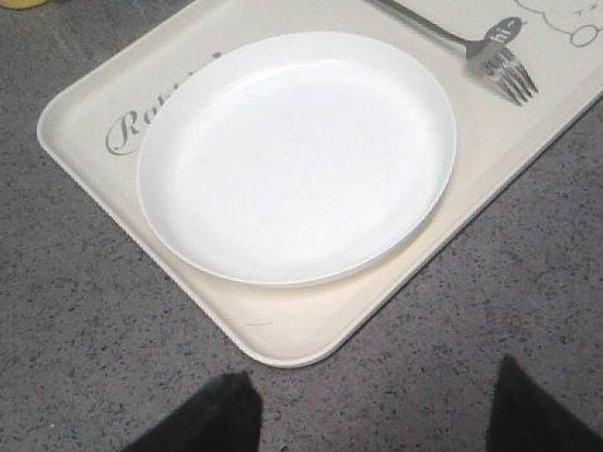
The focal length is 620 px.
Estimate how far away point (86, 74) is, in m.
0.439
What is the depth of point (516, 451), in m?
0.106
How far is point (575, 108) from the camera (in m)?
0.362
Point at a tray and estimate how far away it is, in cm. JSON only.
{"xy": [96, 120], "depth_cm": 41.0}
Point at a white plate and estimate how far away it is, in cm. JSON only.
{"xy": [299, 157], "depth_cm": 37.2}
